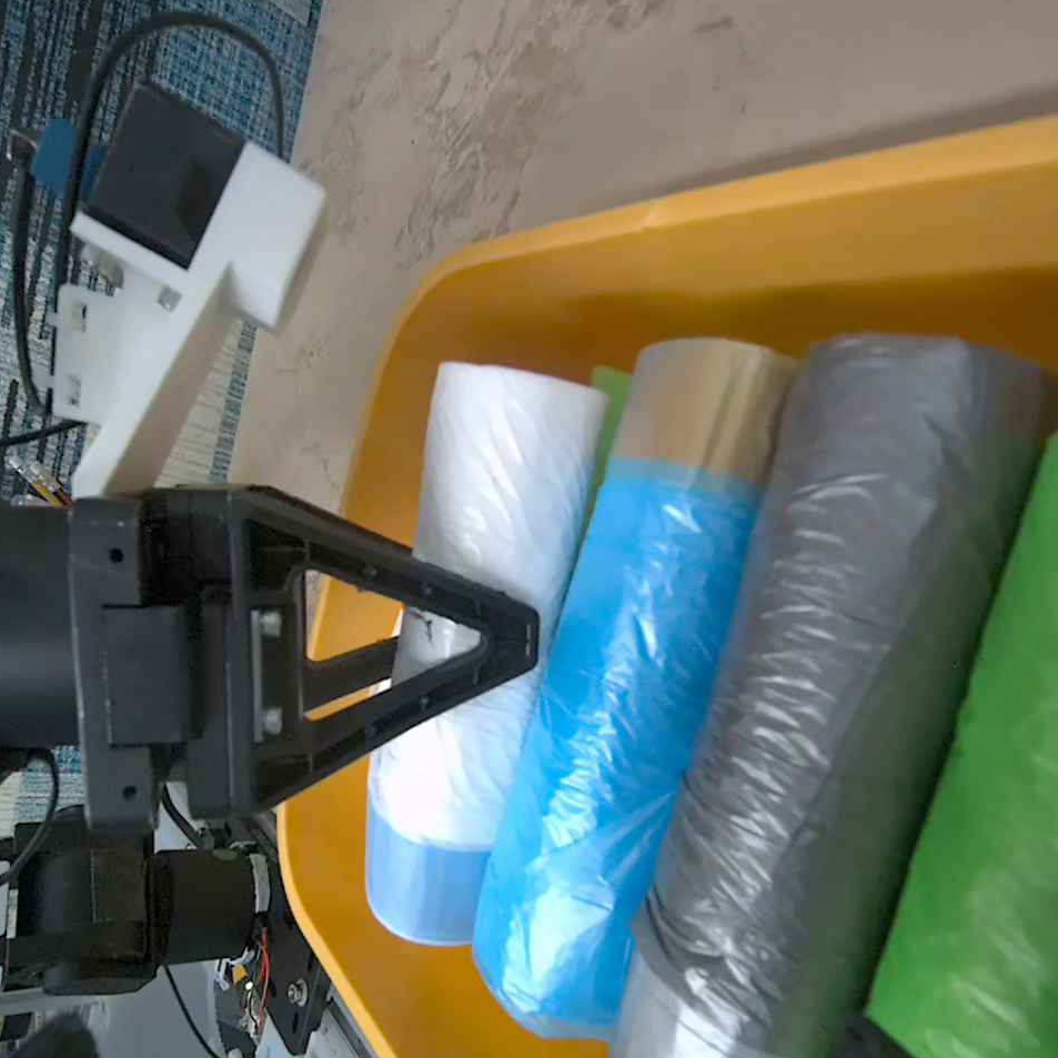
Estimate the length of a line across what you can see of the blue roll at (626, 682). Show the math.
Actual span ~ 15.3 cm
Opposite edges: (527, 1029), (725, 342)
Span in the image = sqrt((725 - 527)**2 + (1029 - 342)**2) = 715 px
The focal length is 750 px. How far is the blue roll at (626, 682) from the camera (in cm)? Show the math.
Distance from the camera = focal length * actual span / span in the image = 750 * 15.3 / 715 = 16.0 cm
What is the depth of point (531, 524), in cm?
19.2
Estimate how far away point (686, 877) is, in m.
0.148
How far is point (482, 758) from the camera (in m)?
0.200
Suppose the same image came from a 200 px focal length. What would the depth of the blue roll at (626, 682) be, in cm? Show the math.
Distance from the camera = focal length * actual span / span in the image = 200 * 15.3 / 715 = 4.3 cm
